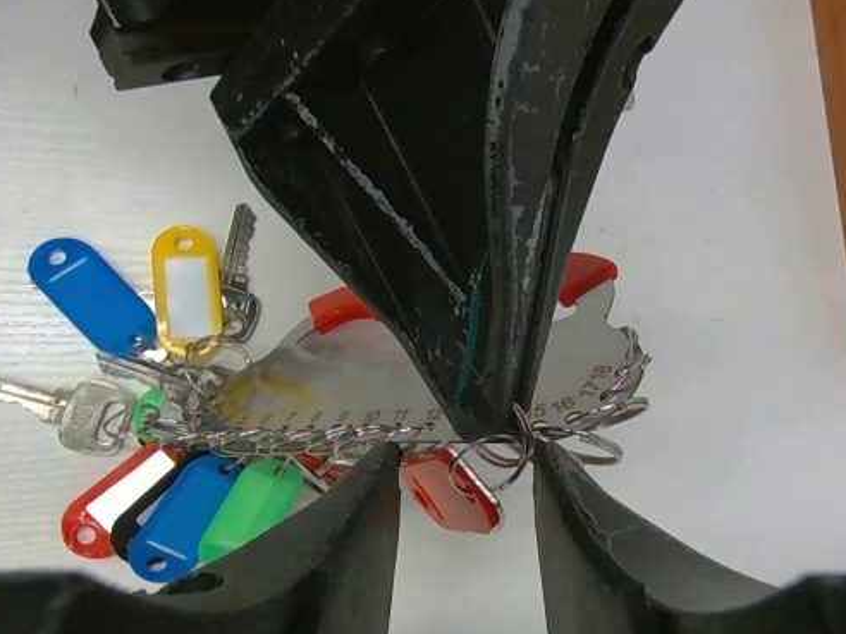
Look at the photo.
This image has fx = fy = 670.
Operator: For a robot that picked up the red curved plastic grip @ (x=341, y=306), which way would it carry it to reach the yellow oblong plastic tag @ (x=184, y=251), left or right in the frame?
[1] left
[2] right
Robot: 1
Operator: Does the yellow oblong plastic tag measure under 0.4 inches across?
[1] Yes
[2] No
Robot: 2
